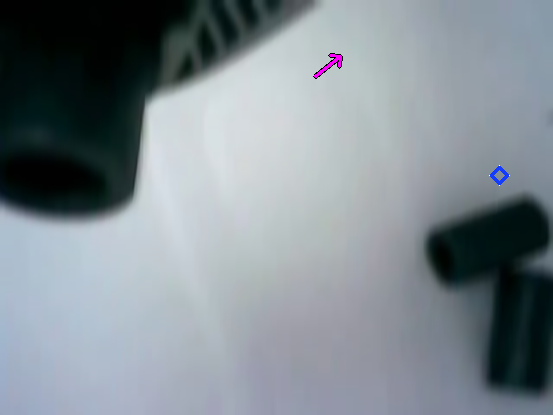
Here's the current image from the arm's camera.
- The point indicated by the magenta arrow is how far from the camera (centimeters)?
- ~23.2 cm
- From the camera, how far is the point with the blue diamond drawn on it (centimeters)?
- ~23.4 cm
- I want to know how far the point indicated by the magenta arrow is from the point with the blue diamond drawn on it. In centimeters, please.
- ~11.7 cm
